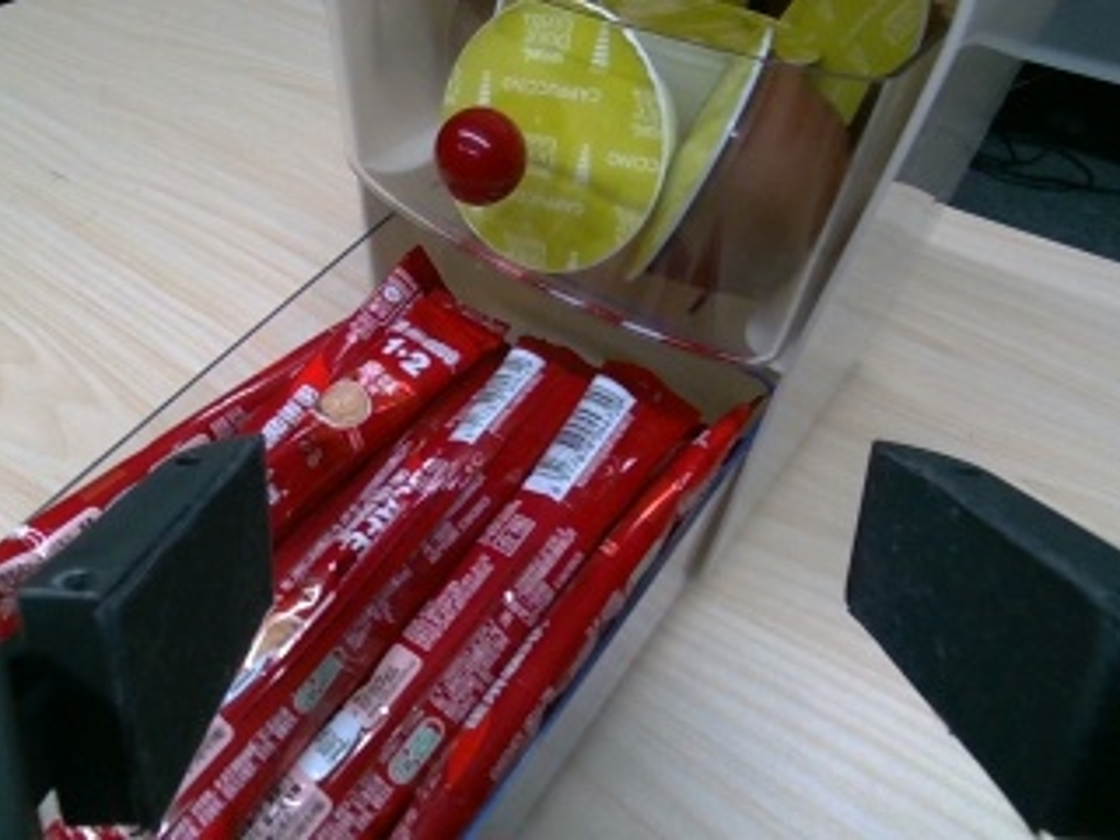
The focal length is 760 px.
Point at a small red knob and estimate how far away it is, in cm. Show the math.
Pixel: (481, 155)
Edges: (479, 106), (479, 204)
Apparent size = 204 - 106 = 98 px
True size ≈ 1.7 cm
Distance = focal length * true size / apparent size = 760 * 1.7 / 98 = 13.2 cm
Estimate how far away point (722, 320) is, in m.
0.152
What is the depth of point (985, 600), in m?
0.074
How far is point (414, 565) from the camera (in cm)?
16.0
